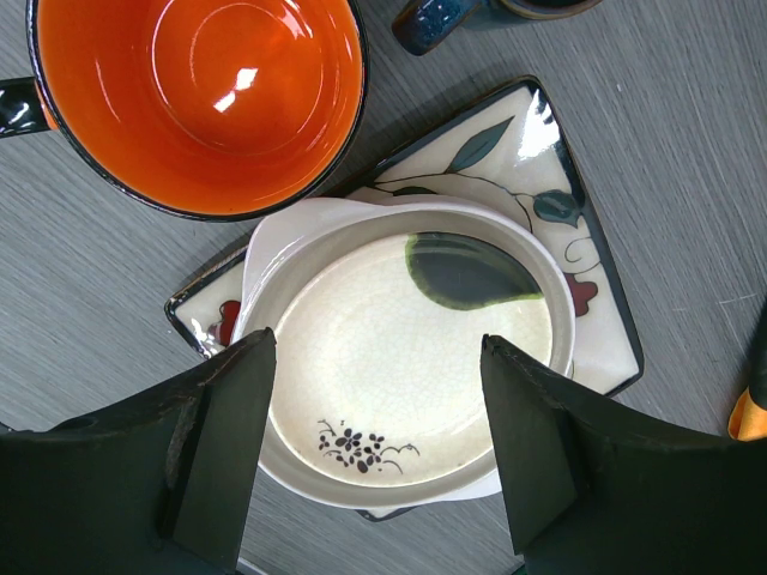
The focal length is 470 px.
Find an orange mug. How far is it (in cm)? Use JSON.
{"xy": [198, 96], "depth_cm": 19.8}
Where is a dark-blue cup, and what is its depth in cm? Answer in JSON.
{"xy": [444, 18], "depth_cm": 14.6}
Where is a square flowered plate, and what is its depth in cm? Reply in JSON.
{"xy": [563, 205], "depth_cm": 24.2}
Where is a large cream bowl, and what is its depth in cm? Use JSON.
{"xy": [406, 359], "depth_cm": 25.0}
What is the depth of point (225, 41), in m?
0.192
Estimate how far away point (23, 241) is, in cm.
21.8
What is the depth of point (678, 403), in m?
0.347
